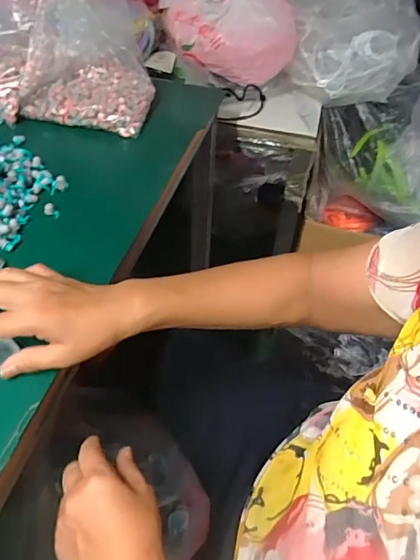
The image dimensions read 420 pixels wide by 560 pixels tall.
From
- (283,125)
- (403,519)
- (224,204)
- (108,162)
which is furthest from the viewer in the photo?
(224,204)

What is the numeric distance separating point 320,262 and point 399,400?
15.5cm

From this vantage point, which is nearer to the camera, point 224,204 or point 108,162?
point 108,162

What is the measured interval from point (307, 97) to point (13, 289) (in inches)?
30.36

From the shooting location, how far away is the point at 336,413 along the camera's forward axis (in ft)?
1.135

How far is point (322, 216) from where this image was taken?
1013mm

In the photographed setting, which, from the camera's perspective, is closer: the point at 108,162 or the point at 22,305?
the point at 22,305

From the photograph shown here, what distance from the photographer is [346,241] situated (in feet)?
3.230

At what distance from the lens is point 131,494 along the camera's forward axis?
14.24 inches

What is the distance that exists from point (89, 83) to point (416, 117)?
62.6 centimetres

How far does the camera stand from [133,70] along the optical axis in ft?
2.381

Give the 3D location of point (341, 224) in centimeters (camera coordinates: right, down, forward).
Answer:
(30.6, -12.9, 101.6)

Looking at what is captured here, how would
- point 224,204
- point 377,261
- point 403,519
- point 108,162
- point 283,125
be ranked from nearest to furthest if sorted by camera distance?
point 403,519, point 377,261, point 108,162, point 283,125, point 224,204

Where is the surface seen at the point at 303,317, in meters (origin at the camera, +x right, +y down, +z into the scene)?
(0.092, 0.036, 0.434)

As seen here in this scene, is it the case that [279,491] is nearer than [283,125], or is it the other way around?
[279,491]

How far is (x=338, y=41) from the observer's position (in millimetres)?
871

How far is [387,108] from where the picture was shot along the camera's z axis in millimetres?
842

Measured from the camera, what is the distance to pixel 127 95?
672 millimetres

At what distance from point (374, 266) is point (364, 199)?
2.229 feet

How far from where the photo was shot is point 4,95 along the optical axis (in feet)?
2.077

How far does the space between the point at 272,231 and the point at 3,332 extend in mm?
1112

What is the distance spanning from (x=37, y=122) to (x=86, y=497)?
0.544 metres

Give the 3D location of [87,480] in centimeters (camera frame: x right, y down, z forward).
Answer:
(-9.7, 15.8, 36.2)
